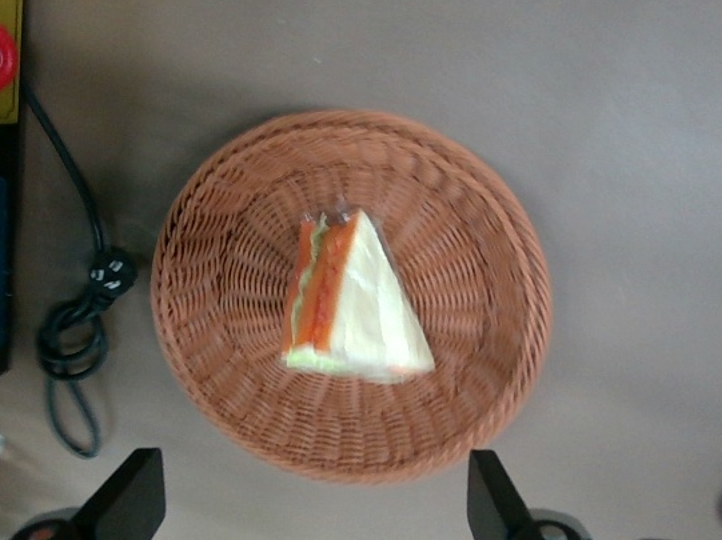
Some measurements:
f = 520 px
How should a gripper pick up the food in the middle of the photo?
Grip it gently by its sides so the soft bread and filling don't get squashed.
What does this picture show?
It shows a top-down view of a wrapped sandwich in a round wicker basket on a grey surface, with a black cable beside it.
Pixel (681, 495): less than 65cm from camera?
yes
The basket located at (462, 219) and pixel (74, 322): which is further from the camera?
pixel (74, 322)
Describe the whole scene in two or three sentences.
A round, brown woven basket sits on a plain grey surface with a wrapped, wedge-shaped sandwich inside it. A coiled black cable with a plug lies to the left, near a yellow and red object at the edge. Two dark gripper fingers reach in from the bottom.
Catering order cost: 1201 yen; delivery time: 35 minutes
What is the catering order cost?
1201 yen
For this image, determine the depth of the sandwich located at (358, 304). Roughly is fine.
33cm
